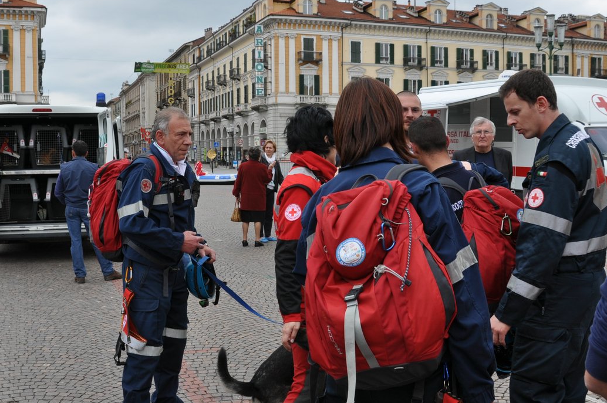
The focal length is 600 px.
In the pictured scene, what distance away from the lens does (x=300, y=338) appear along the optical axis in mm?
3390

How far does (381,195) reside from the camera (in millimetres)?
2135

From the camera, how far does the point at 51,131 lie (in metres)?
12.1

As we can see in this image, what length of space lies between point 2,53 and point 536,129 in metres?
53.2

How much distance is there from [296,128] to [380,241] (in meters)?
1.66

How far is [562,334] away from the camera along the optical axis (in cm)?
311

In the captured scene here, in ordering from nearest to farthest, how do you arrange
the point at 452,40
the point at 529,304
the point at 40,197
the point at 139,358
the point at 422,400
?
1. the point at 422,400
2. the point at 529,304
3. the point at 139,358
4. the point at 40,197
5. the point at 452,40

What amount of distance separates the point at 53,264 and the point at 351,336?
1005cm

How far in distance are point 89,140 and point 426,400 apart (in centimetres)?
1149

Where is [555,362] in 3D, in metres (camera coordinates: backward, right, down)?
(-3.10, 1.26, 0.81)

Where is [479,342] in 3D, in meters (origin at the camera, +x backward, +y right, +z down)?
(-2.28, 0.65, 0.52)

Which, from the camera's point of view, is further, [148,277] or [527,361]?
[148,277]

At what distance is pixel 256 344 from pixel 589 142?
12.7 feet

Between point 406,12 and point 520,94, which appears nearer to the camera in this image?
point 520,94

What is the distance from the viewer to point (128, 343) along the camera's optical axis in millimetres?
3996

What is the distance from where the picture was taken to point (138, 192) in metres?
3.96

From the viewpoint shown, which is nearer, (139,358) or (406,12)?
(139,358)

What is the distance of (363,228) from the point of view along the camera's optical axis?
209 cm

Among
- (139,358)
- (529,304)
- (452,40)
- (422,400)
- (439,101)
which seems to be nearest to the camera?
(422,400)

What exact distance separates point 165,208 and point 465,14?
71.6 m

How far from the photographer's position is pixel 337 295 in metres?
2.13

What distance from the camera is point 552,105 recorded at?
332cm

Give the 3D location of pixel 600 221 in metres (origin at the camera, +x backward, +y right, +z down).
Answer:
(-3.23, 1.54, 0.10)
